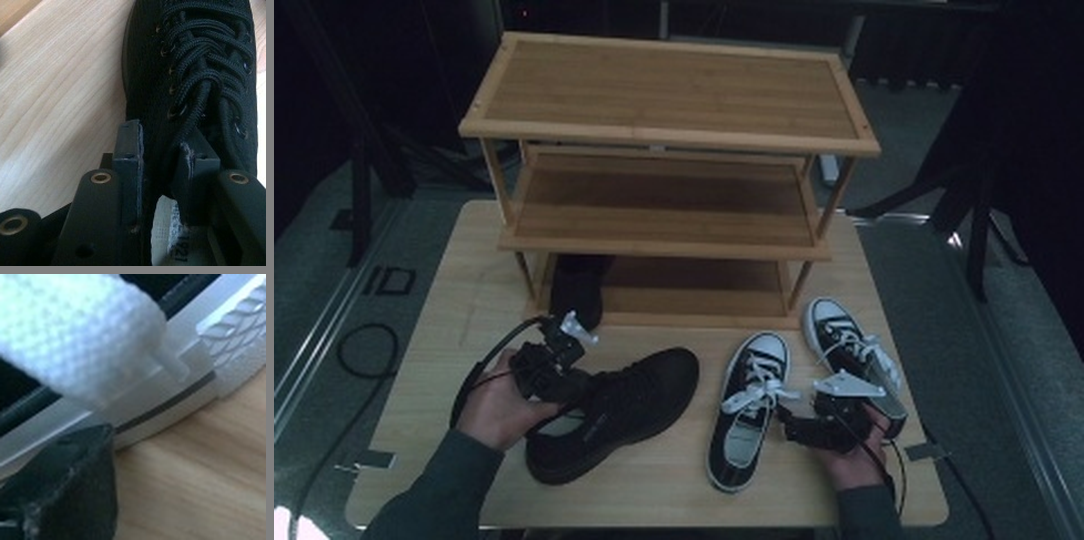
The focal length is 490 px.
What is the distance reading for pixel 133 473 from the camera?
11.2 cm

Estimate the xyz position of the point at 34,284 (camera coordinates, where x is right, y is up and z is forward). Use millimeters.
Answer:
(-10, 13, 58)

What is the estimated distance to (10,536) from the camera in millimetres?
62

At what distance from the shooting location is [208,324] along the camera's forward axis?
104 mm

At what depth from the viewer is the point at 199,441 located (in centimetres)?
11.3

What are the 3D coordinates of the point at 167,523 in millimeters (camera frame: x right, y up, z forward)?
(8, -25, 104)

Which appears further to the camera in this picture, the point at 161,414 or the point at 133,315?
the point at 161,414

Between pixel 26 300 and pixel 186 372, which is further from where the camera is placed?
pixel 186 372

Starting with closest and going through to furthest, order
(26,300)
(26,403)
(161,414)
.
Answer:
(26,300) < (26,403) < (161,414)

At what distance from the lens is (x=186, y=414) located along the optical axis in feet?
0.381

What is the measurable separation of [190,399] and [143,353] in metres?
0.049

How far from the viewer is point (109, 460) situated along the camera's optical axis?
86 millimetres

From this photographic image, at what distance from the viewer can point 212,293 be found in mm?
106

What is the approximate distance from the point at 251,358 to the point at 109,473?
4.7 centimetres

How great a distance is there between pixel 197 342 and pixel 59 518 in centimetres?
5.0

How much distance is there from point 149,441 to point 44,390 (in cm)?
3.5

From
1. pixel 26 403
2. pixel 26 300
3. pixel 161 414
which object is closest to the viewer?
pixel 26 300

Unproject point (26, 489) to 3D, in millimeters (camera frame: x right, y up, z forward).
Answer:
(-14, -11, 69)

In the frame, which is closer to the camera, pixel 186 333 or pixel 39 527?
pixel 39 527

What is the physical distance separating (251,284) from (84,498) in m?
0.062

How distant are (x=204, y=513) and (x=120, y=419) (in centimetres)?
2.7

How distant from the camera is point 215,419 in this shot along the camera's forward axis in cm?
11.5

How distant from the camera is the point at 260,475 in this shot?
105mm
